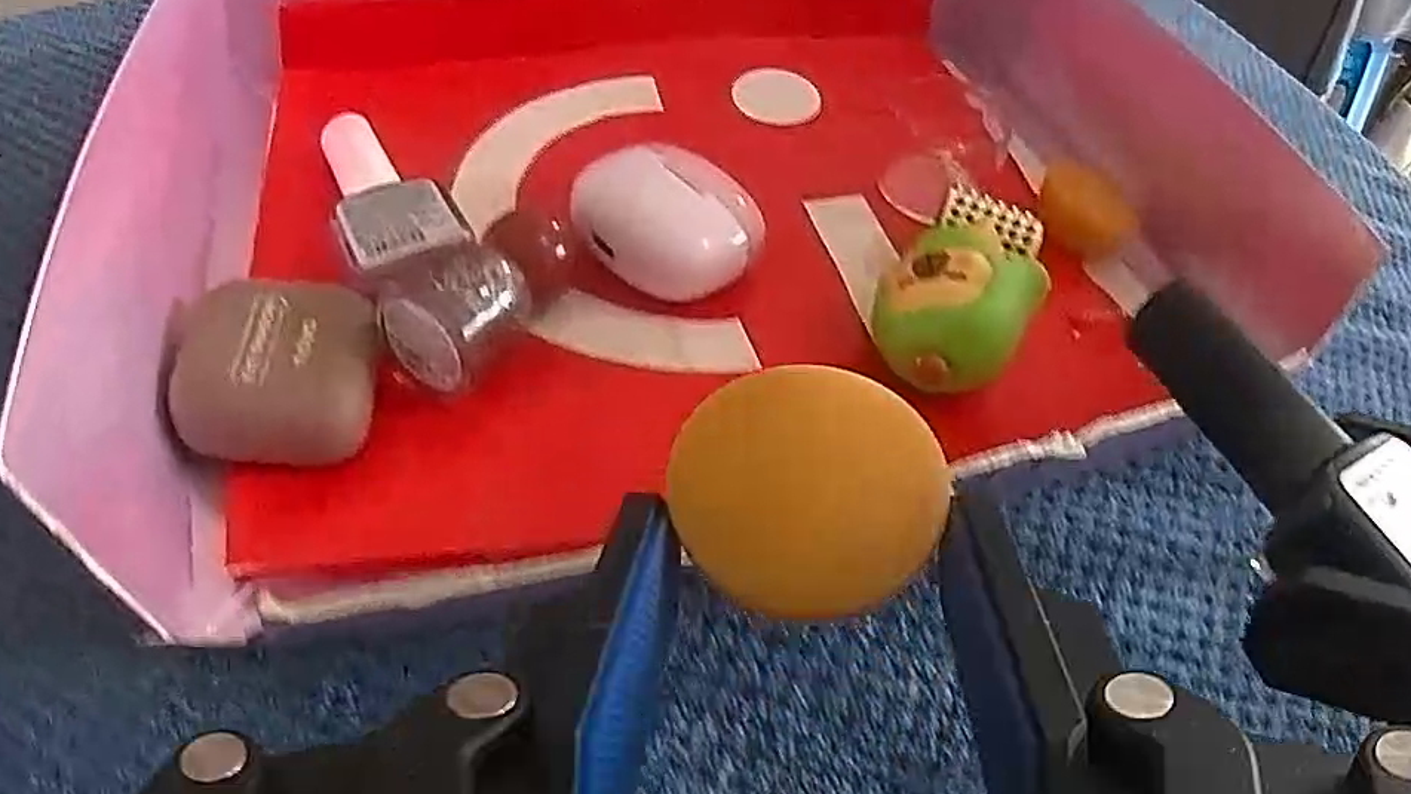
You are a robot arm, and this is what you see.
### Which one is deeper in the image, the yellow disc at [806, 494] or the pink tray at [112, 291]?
I'd go with the pink tray.

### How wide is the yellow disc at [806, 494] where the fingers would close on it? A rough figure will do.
My estimate is 4 cm.

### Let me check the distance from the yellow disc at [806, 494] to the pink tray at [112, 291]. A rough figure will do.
Looks like 15 cm.

